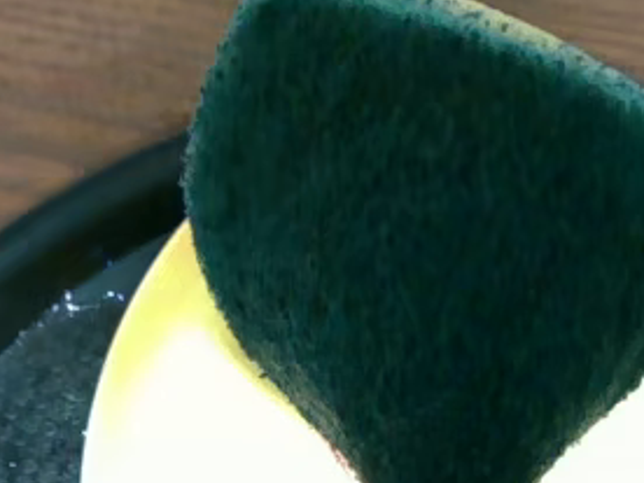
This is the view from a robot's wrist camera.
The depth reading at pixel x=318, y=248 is 3.1 in.
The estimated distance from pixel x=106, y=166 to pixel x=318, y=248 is 5.3 in.
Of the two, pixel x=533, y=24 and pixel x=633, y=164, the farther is pixel x=533, y=24.
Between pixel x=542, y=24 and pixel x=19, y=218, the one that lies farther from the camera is pixel x=542, y=24.
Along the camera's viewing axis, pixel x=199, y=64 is 8.2 in out.
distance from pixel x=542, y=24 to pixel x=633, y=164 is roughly 6.2 in
